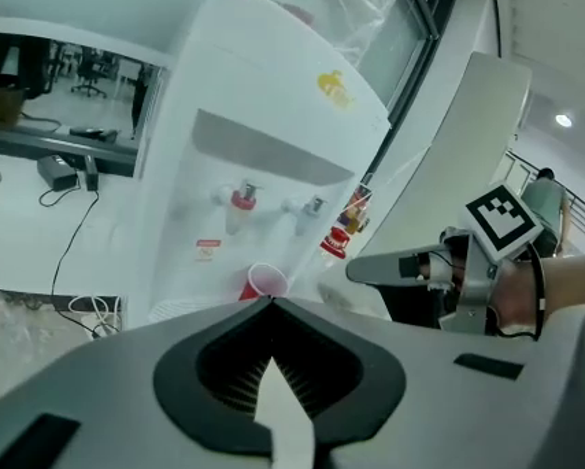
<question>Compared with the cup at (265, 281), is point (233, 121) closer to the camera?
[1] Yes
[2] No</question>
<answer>1</answer>
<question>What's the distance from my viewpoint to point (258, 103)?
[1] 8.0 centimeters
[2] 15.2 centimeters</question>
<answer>2</answer>
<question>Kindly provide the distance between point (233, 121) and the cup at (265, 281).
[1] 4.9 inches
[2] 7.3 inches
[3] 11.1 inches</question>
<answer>3</answer>
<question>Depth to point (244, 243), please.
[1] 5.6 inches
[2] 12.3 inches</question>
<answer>2</answer>
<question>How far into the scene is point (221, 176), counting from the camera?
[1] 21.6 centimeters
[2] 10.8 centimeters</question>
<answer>1</answer>
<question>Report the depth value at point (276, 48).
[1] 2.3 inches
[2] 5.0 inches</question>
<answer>2</answer>
